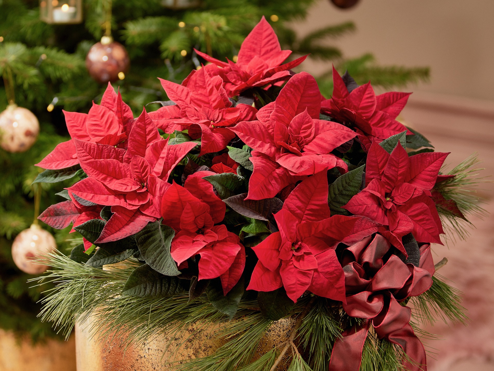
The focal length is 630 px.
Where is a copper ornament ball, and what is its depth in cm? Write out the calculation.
Position in the image: (32, 249)
Edges: (23, 271), (41, 228)
Size in the image = sqrt((41 - 23)^2 + (271 - 228)^2) = 47 px
Real size: about 7.0 cm
Depth = focal length * real size / size in the image = 630 * 7.0 / 47 = 93.8 cm
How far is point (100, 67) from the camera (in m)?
0.962
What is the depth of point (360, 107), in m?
0.572
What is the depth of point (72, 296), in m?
0.537
